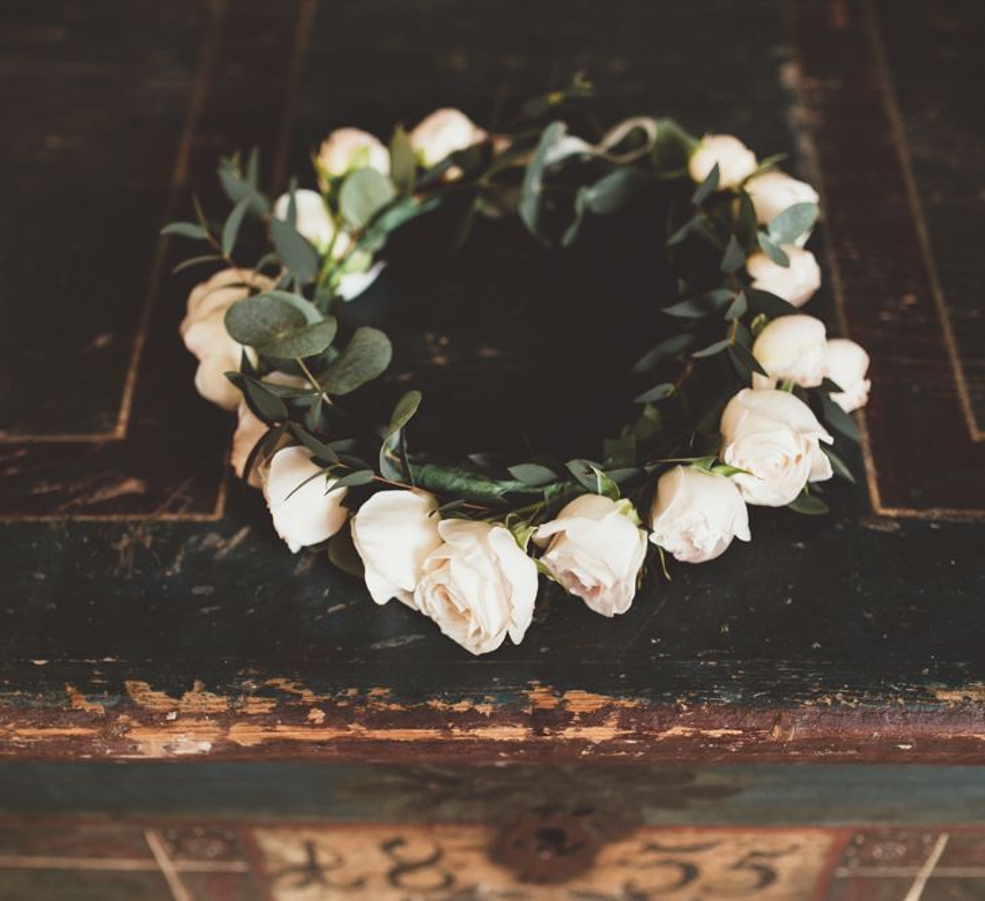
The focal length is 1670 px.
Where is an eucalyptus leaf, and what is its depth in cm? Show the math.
Position in the image: (537, 180)
Endpoints: (530, 233), (551, 122)
Size in the image = sqrt((551 - 530)**2 + (233 - 122)**2) = 113 px
True size ~ 4.4 cm
Depth = focal length * true size / size in the image = 1670 * 4.4 / 113 = 65.0 cm
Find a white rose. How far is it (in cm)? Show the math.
Position in the image: (215, 332)
Endpoints: (211, 401), (224, 269)
Size in the image = sqrt((224 - 211)**2 + (401 - 269)**2) = 133 px
True size ~ 4.9 cm
Depth = focal length * true size / size in the image = 1670 * 4.9 / 133 = 61.5 cm
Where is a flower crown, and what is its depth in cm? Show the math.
Position in the image: (531, 501)
Endpoints: (185, 345), (866, 372)
Size in the image = sqrt((866 - 185)**2 + (372 - 345)**2) = 682 px
True size ~ 24.2 cm
Depth = focal length * true size / size in the image = 1670 * 24.2 / 682 = 59.3 cm
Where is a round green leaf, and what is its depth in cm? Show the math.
Position in the image: (262, 319)
Endpoints: (226, 323), (306, 316)
Size in the image = sqrt((306 - 226)**2 + (323 - 316)**2) = 80 px
True size ~ 2.8 cm
Depth = focal length * true size / size in the image = 1670 * 2.8 / 80 = 58.5 cm
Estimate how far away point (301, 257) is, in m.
0.629
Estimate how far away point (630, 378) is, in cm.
63.4
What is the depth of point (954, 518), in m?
0.612
